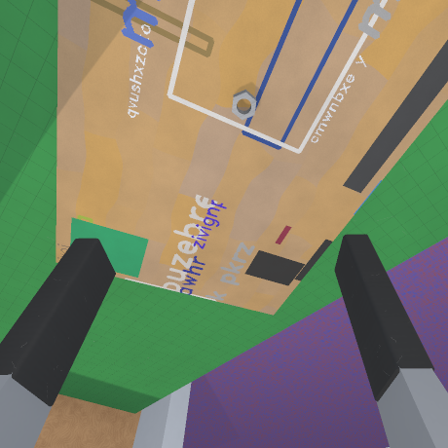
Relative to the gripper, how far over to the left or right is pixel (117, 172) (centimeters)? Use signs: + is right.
-10.0
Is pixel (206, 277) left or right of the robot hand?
left
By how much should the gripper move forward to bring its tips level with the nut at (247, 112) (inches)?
5.4
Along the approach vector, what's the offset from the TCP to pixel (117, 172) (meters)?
0.142
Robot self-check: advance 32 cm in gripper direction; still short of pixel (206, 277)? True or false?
false
